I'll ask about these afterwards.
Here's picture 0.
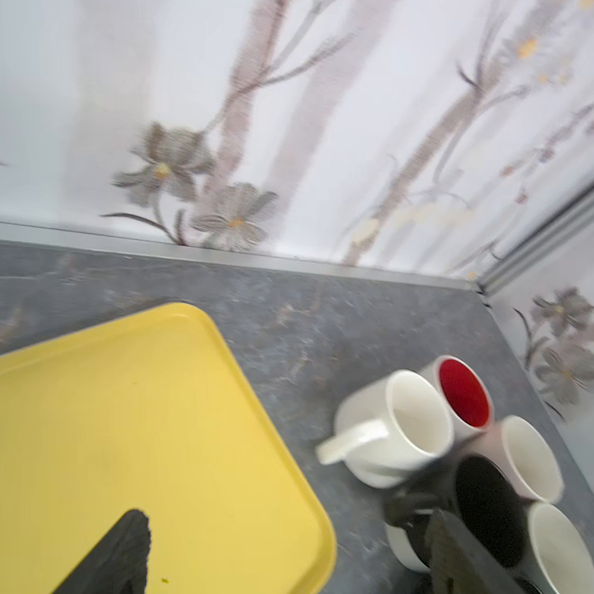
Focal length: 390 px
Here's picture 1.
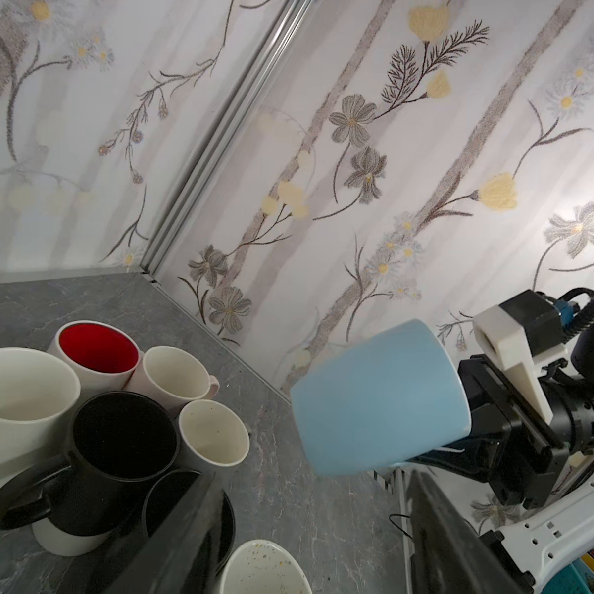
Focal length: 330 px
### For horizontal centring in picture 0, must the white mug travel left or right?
Left.

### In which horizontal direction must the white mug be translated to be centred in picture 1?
Right.

